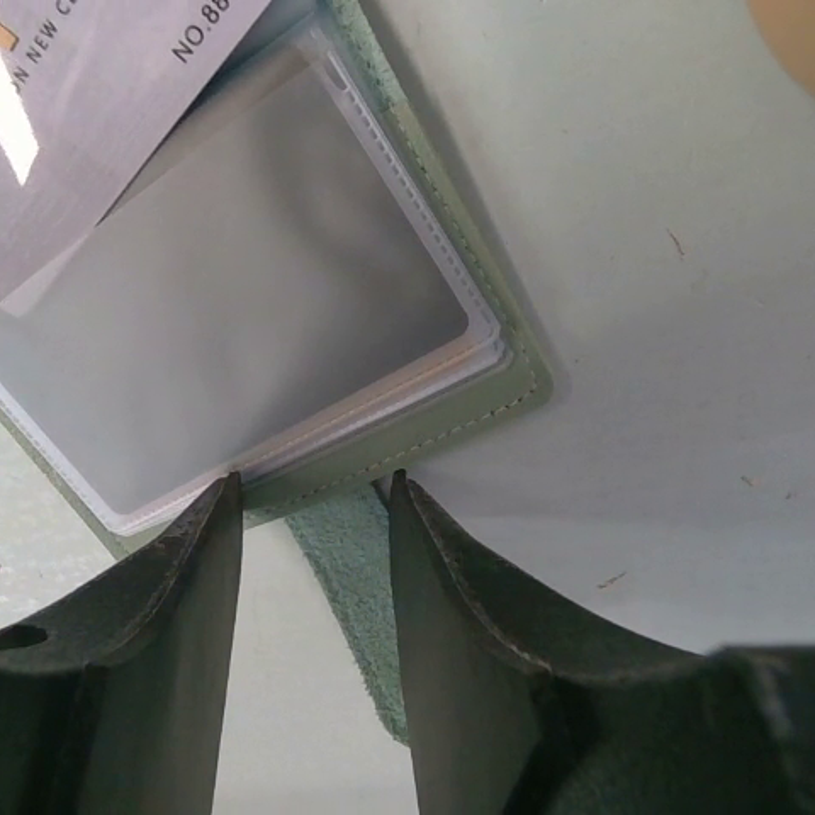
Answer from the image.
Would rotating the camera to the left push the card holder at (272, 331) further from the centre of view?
No
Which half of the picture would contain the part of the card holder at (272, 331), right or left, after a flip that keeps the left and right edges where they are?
Left
